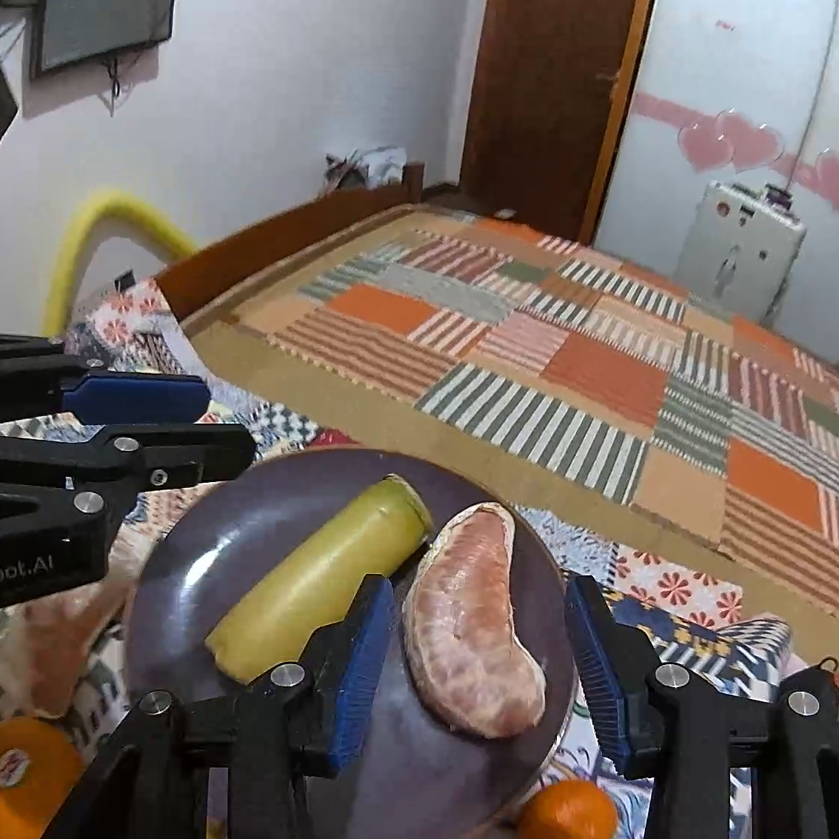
Find the peeled pink pomelo segment and give the pixel.
Answer:
(475, 632)
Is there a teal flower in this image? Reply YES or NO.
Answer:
NO.
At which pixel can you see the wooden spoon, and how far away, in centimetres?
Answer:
There isn't a wooden spoon in this view.
Give me the depth of the dark round plate located at (192, 572).
Answer:
Approximately 18.0 centimetres.
